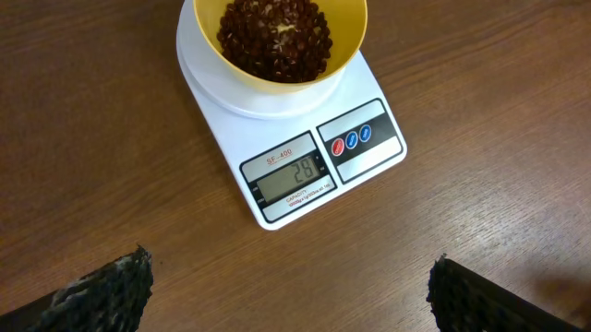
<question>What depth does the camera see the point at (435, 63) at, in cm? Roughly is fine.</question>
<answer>Maybe 31 cm.</answer>
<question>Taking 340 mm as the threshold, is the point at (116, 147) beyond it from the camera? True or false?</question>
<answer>False</answer>
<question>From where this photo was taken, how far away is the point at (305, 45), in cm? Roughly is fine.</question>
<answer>I'd estimate 24 cm.</answer>
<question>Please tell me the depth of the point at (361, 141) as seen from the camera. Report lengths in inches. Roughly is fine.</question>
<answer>It's 11 in away.</answer>
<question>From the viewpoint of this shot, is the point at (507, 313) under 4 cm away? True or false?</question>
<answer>False</answer>
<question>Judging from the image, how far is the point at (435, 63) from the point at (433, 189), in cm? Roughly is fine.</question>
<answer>Looks like 13 cm.</answer>
